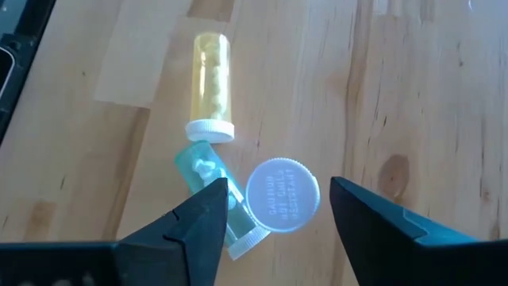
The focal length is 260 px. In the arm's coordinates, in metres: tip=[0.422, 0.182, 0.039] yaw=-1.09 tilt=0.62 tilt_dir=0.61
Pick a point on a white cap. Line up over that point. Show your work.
White cap: at (214, 130)
Going straight down, the gripper lands at: (284, 194)
Error right in the image ≈ -0.038 m
Error up in the image ≈ 0.033 m
Image right, in the arm's axes = (cos(yaw), sin(yaw)) = (cos(-1.09), sin(-1.09)) = (0.462, -0.887)
Image up, in the arm's axes = (-sin(yaw), cos(yaw)) = (0.887, 0.462)
Move = error right × image right + error up × image up = -0.038 × (0.462, -0.887) + 0.033 × (0.887, 0.462) = (0.012, 0.049) m
Goal = tip + move = (0.422, 0.182) + (0.012, 0.049) = (0.434, 0.231) m
Distance to move = √(0.012² + 0.049²) = 0.050 m
Lined up already (within 0.02 m)? 0.050 ≥ 0.02, so no
